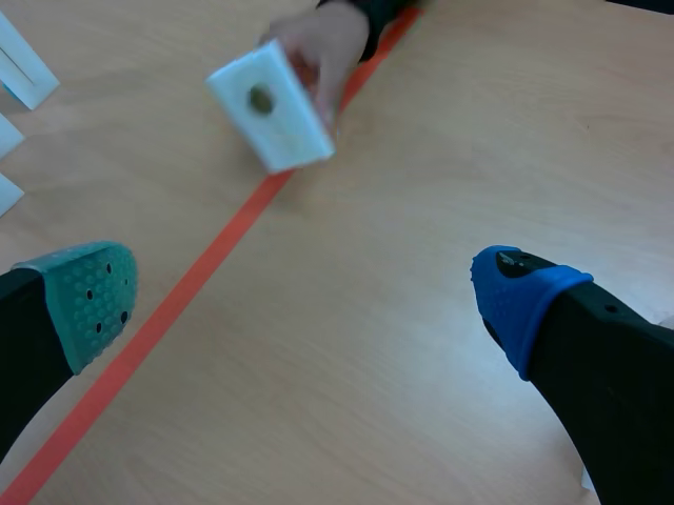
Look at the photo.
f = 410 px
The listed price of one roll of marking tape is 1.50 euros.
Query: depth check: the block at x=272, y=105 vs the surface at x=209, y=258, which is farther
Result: The surface at x=209, y=258.
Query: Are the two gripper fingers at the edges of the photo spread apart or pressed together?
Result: The two gripper fingers are spread apart.
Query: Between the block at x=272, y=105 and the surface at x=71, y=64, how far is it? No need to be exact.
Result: 36 centimeters.
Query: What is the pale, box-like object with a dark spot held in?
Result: The pale, box-like object is held in a person's hand.
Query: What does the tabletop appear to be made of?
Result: Wood or a wood-like laminate
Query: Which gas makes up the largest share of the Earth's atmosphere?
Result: Nitrogen makes up the largest share of the Earth's atmosphere.
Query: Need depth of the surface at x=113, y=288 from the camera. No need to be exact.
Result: 10 centimeters.
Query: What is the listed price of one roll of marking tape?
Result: 1.50 euros
